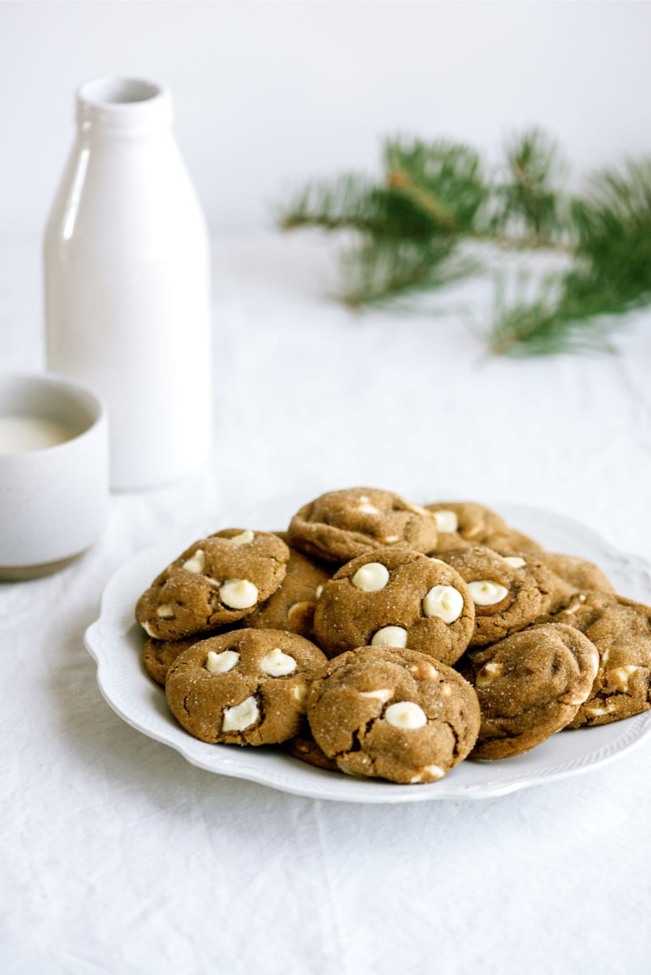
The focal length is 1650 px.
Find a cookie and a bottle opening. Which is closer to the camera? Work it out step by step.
Cookie: at (393, 714), depth ≈ 65.9 cm
Bottle opening: at (118, 91), depth ≈ 84.2 cm
Depths: 65.9 < 84.2
Closer: cookie
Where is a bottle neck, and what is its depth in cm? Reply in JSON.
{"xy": [123, 107], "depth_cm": 81.2}
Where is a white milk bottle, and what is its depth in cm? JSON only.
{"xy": [133, 283], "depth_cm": 84.7}
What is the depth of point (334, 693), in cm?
66.4
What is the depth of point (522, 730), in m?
0.673
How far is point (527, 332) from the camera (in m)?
1.053
